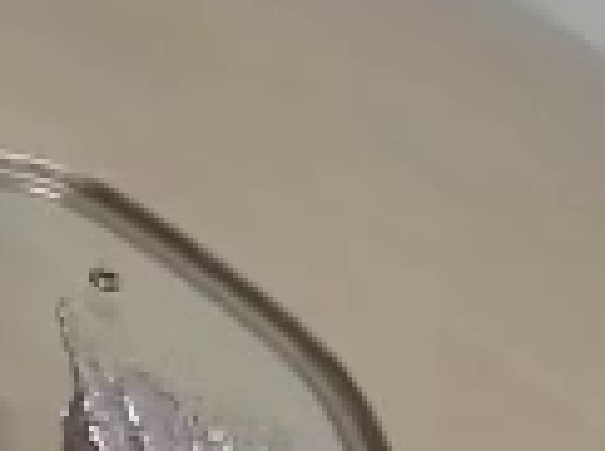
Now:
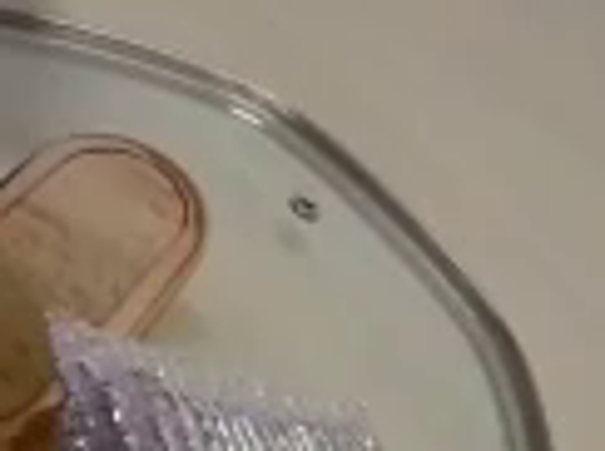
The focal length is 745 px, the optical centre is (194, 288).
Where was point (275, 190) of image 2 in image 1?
[75, 265]
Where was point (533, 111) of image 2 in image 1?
[352, 147]
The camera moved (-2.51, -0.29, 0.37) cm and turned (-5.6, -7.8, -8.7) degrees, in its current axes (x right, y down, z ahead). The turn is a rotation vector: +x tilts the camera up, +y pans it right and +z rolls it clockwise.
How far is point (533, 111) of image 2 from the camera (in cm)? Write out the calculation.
Same point in image 1: (352, 147)
Lens distortion: too large to triangulate
Depth ≈ 35.2 cm
